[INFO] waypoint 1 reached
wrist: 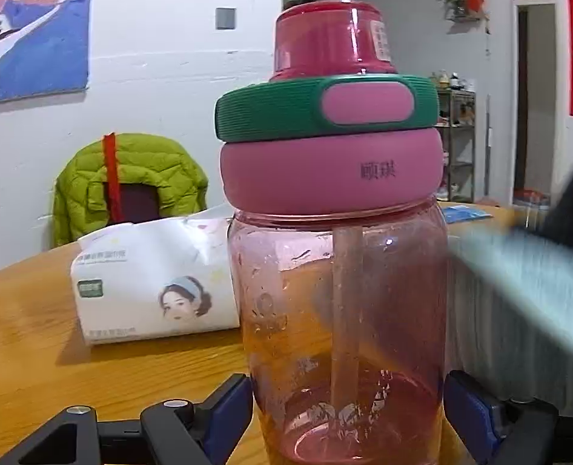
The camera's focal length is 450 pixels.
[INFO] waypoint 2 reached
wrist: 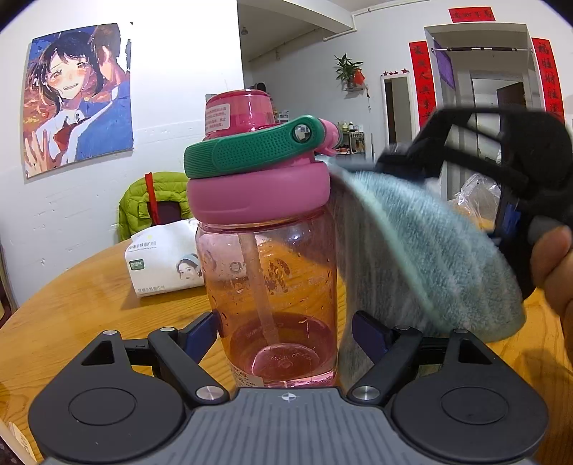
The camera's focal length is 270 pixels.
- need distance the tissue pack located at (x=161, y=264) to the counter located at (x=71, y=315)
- Around 0.18 metres.
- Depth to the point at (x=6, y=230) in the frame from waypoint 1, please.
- Around 1.33 metres.
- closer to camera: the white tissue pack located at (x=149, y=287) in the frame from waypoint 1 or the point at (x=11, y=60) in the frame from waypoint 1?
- The white tissue pack located at (x=149, y=287) in the frame from waypoint 1.
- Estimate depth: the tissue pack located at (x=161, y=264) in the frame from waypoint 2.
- Around 0.31 metres.
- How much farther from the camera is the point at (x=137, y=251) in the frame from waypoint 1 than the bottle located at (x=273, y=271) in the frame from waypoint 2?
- 0.23 metres.
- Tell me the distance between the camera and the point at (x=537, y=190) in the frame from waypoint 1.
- Around 2.61 metres.
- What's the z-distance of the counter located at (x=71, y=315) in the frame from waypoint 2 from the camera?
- Around 0.28 metres.
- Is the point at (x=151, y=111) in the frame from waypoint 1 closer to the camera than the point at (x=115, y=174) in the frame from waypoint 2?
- No.
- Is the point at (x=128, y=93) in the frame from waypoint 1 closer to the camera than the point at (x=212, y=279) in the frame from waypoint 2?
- No.
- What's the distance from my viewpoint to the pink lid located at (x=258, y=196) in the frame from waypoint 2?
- Around 0.09 metres.
